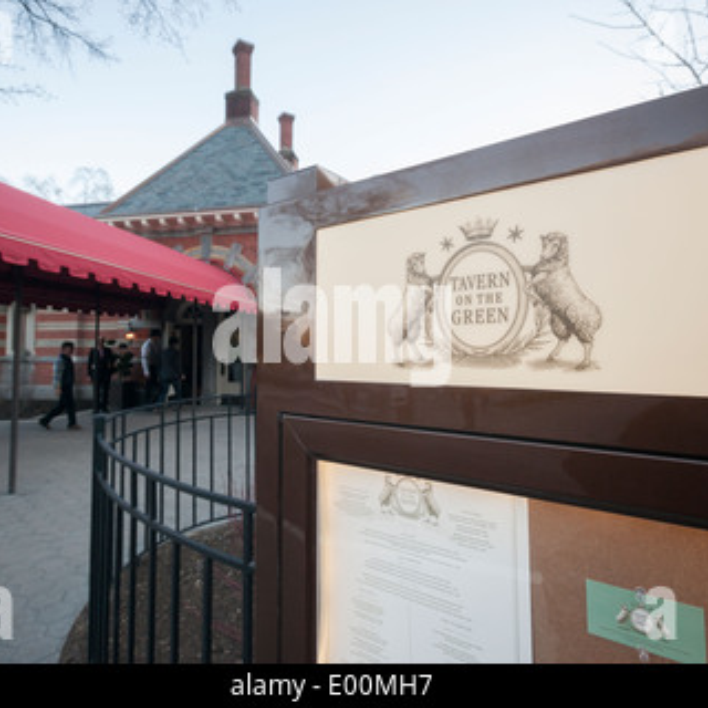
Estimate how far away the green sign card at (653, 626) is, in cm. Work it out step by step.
Endpoints: (586, 616), (705, 627)
Physical span ≈ 19.7 cm
Span in pixels = sqrt((705 - 586)^2 + (627 - 616)^2) = 120 px
Focal length ≈ 450 px
Depth = focal length * physical span / span in pixels = 450 * 19.7 / 120 = 73.9 cm
